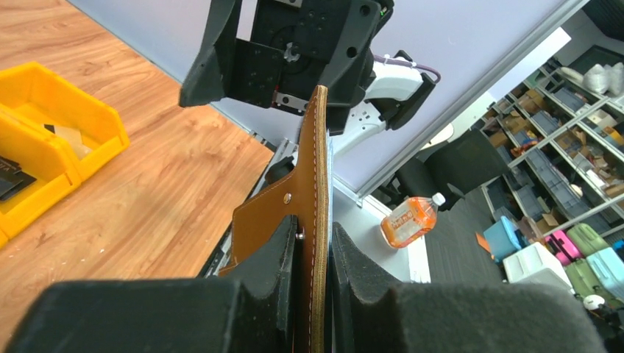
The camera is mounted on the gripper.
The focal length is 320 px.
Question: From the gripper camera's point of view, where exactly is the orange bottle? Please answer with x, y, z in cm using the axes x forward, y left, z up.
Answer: 88.2, -25.3, -12.3

